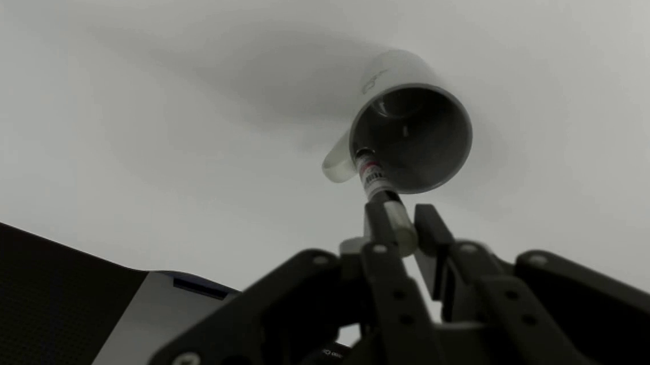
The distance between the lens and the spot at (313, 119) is 0.425 meters.
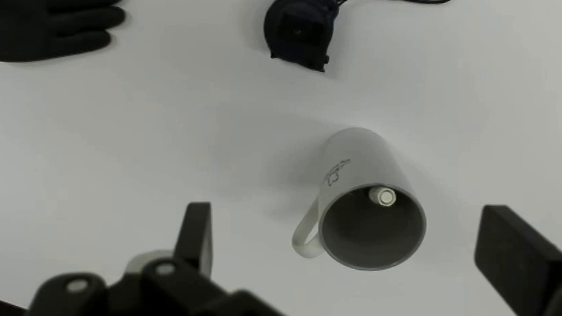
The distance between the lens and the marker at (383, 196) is 0.374 meters.
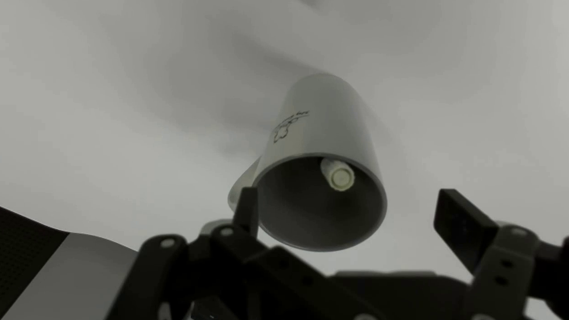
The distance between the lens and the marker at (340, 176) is 0.173 meters.
